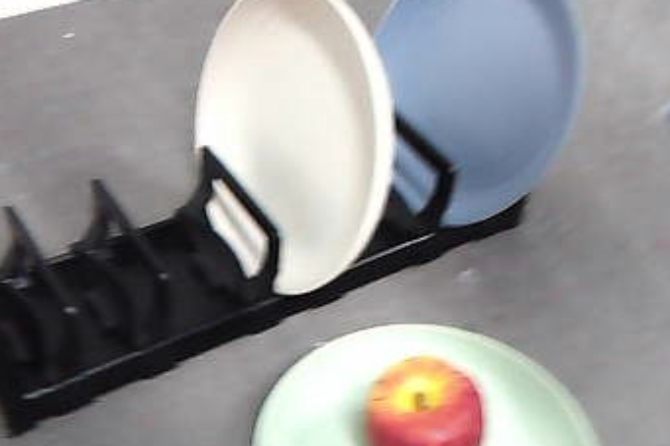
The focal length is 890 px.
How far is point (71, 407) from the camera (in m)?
0.550
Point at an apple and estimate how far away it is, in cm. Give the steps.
Pixel: (423, 403)
Edge pixels: (366, 423), (482, 423)
Apparent size = 482 − 366 = 116 px
Actual size ≈ 6.5 cm
Depth = focal length × actual size / apparent size = 890 × 6.5 / 116 = 49.9 cm
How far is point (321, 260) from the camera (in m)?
0.582
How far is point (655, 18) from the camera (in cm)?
91.7
